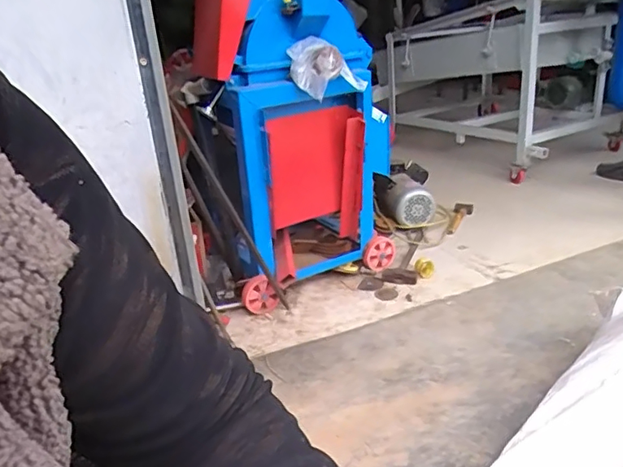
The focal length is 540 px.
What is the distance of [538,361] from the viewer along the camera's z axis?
1.261 meters

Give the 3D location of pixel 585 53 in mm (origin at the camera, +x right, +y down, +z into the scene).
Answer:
(1093, -718, 2169)

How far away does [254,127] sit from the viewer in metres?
1.301

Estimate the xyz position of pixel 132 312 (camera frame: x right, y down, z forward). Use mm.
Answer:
(-93, 41, 285)

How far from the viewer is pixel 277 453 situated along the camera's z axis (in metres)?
0.321

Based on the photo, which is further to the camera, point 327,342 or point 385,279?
point 385,279

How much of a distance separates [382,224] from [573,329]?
0.691 meters

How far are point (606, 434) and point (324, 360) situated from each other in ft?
2.147

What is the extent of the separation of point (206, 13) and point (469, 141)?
1362 mm

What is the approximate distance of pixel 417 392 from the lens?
3.931 ft

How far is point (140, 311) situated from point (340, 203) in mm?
1345

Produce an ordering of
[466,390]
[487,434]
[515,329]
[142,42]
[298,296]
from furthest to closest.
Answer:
[298,296] → [515,329] → [466,390] → [487,434] → [142,42]

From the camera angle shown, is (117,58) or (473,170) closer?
(117,58)

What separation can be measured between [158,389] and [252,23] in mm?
1146

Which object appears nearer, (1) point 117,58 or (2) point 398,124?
(1) point 117,58

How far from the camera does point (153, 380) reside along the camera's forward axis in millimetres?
295

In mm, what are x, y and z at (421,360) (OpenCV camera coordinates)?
(259, 299, 1278)

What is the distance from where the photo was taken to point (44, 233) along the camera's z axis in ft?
0.673

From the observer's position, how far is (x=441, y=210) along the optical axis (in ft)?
6.483

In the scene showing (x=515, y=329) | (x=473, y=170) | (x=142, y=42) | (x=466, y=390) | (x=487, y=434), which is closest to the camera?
(x=142, y=42)

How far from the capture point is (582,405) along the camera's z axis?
900mm

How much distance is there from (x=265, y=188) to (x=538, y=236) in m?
0.926

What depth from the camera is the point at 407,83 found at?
102.12 inches
